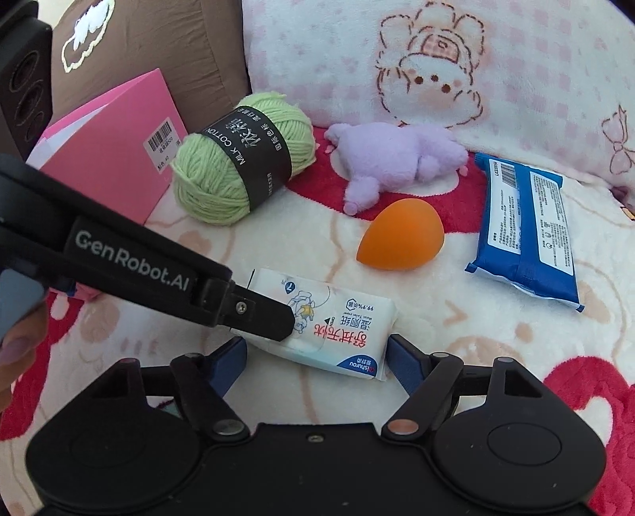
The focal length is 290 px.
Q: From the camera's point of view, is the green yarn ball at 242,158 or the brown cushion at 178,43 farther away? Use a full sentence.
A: Between the brown cushion at 178,43 and the green yarn ball at 242,158, the more distant from the lens is the brown cushion.
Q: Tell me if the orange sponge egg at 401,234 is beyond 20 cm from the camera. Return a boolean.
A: false
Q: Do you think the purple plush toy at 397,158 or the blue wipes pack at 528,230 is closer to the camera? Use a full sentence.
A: Of the purple plush toy at 397,158 and the blue wipes pack at 528,230, the lower depth value goes to the blue wipes pack.
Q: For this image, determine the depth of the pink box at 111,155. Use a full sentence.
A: The distance between the lens and the pink box at 111,155 is 18.4 cm.
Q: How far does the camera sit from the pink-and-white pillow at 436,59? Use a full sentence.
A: The pink-and-white pillow at 436,59 appears at a camera distance of 18.6 cm.
